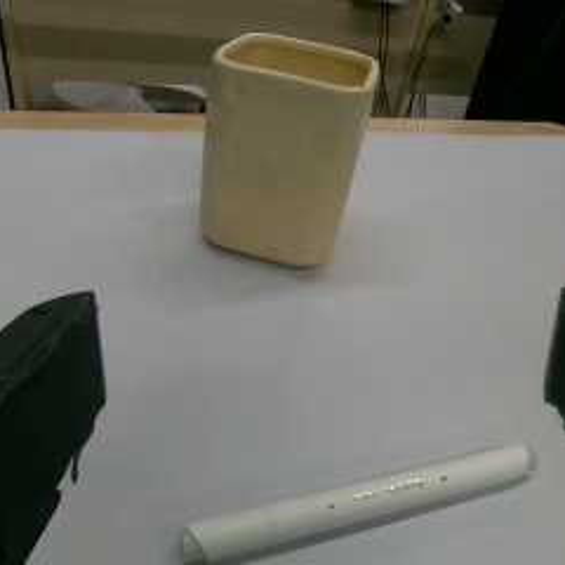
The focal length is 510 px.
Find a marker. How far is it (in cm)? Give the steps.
Pixel: (231, 535)
Endpoints: (352, 482), (362, 521)
Span in pixels = √((362 - 352)² + (521 - 482)²) = 40 px
Real span ≈ 1.4 cm
Depth = focal length × real span / span in pixels = 510 × 1.4 / 40 = 17.9 cm
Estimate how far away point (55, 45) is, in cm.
127.6
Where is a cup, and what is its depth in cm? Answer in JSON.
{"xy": [290, 88], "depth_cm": 24.0}
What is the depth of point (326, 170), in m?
0.262
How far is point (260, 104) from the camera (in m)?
0.247
